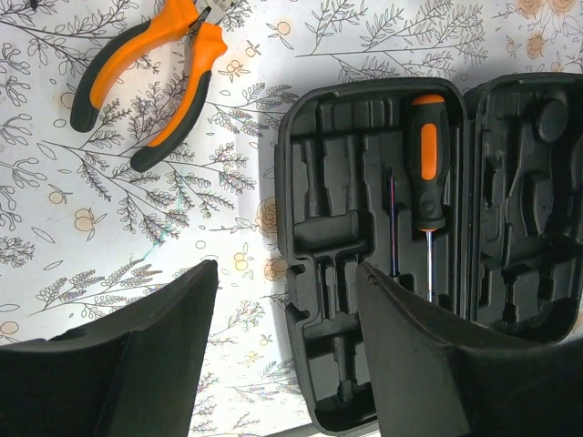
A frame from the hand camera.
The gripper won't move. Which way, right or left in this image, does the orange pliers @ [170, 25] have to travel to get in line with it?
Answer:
right
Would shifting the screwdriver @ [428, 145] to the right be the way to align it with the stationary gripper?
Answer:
no
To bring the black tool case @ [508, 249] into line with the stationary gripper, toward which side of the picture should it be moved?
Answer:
left
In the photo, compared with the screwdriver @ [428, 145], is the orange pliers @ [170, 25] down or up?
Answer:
up
